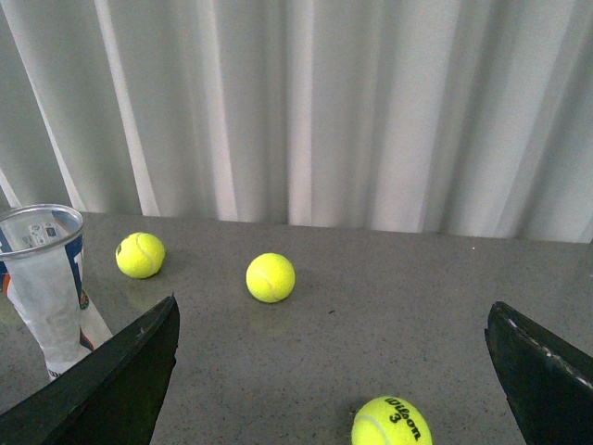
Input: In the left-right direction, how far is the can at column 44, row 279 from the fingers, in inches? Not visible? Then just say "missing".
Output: left by 7.4 in
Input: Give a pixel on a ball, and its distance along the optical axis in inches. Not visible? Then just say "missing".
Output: column 391, row 424, 12.2 in
